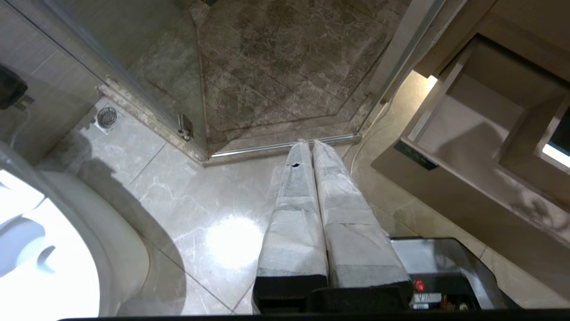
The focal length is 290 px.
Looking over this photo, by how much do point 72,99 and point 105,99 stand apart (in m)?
0.120

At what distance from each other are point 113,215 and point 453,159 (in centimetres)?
112.9

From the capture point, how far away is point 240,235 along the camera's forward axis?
1049mm

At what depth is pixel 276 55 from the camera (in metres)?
1.213

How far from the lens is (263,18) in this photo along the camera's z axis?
4.142ft

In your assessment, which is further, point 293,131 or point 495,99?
point 293,131

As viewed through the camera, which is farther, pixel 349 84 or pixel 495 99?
pixel 349 84

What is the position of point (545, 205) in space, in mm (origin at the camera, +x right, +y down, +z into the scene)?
(720, 106, 796)

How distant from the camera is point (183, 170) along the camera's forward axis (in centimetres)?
111.1

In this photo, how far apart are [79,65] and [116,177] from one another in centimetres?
42.0

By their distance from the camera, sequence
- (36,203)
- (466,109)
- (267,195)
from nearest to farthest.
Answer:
1. (36,203)
2. (466,109)
3. (267,195)

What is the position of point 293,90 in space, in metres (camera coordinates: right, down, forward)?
(0.033, -0.306, 1.169)

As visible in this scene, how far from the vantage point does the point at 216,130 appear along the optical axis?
113.5 centimetres

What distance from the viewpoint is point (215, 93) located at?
117.2 centimetres

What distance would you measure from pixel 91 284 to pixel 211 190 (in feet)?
1.671

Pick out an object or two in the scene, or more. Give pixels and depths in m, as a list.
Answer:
- drawer [449,187]: 0.678 m

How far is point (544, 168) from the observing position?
0.720 m

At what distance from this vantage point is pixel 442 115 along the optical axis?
2.860 ft
